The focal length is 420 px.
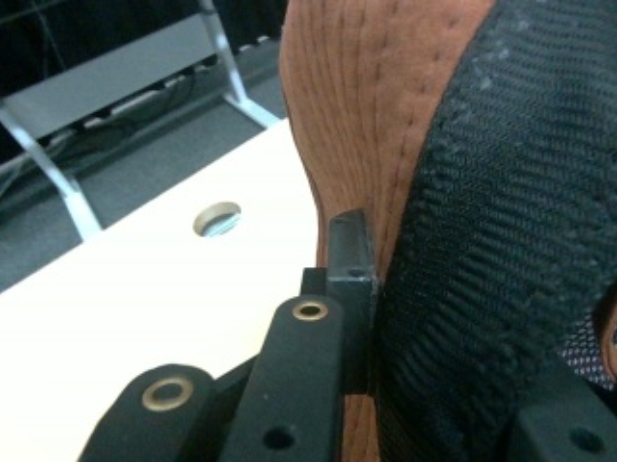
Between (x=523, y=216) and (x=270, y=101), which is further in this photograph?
(x=270, y=101)

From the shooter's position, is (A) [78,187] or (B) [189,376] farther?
(A) [78,187]

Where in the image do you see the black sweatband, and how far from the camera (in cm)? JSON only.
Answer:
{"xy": [506, 239], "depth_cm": 5.9}

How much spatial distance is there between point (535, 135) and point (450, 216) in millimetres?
17

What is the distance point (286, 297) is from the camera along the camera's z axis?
335 millimetres

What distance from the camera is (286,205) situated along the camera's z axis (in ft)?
1.352

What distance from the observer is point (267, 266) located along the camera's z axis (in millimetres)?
363

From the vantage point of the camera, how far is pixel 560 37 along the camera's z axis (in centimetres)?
6.0

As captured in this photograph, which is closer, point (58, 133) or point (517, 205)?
point (517, 205)

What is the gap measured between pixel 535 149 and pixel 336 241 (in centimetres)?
5.0

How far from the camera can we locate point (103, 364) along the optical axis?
0.332 m

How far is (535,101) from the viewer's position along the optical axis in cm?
6.0

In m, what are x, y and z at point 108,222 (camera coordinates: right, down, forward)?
(-0.680, -0.029, 1.475)

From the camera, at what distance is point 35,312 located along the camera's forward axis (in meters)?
0.387

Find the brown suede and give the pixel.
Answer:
(361, 95)

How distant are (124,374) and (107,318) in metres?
0.063

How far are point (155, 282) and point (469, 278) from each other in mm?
357

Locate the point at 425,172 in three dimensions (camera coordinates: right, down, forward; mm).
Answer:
(20, -10, 71)

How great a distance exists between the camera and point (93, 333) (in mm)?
355
